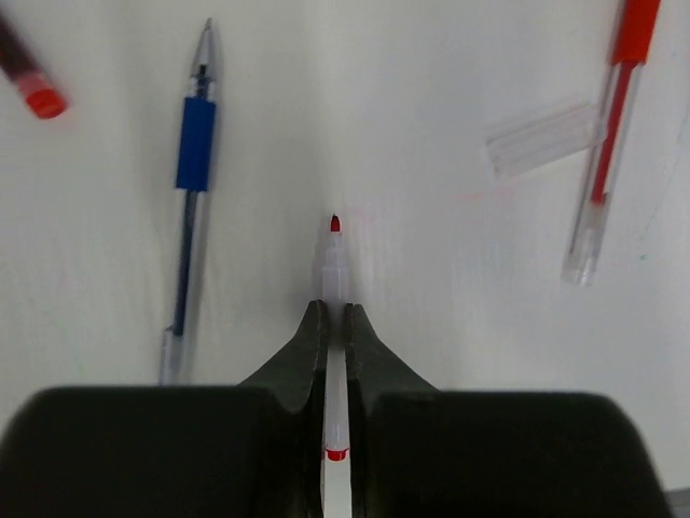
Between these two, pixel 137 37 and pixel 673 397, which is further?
pixel 673 397

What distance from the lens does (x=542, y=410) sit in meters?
0.034

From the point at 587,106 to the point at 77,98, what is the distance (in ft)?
0.584

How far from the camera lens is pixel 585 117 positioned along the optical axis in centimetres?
15.6

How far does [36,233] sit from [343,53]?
0.390ft

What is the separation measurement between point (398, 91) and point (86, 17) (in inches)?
4.05

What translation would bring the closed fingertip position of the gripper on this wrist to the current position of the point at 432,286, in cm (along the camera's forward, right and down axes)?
(0.7, 3.4, -1.1)

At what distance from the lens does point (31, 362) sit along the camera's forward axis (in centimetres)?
14.2

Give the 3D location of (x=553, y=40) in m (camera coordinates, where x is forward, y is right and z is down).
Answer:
(0.151, 0.075, -0.081)

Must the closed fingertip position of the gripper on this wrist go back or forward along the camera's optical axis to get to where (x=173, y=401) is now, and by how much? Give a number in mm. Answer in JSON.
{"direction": "back", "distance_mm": 115}

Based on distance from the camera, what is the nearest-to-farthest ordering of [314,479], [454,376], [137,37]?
[314,479]
[137,37]
[454,376]

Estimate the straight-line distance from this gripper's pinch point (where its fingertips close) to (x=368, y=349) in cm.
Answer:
4.8

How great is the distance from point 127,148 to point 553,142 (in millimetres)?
150

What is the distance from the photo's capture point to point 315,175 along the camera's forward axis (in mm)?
146

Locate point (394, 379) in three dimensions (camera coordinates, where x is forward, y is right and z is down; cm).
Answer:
(8.3, 0.9, 2.3)

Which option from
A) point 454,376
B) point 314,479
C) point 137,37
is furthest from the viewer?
point 454,376

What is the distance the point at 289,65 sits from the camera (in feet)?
0.462

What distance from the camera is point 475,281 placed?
0.158m

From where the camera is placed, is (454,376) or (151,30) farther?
(454,376)

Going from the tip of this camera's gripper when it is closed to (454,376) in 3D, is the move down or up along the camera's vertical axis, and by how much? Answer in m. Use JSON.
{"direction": "down", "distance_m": 0.024}

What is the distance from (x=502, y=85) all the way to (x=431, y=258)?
6.7 centimetres

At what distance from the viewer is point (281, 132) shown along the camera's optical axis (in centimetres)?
14.3

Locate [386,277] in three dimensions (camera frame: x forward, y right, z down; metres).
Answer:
(0.153, 0.015, 0.005)

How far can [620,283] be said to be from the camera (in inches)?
6.52

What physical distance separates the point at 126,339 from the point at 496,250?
137mm

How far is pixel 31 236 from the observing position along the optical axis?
0.137 meters
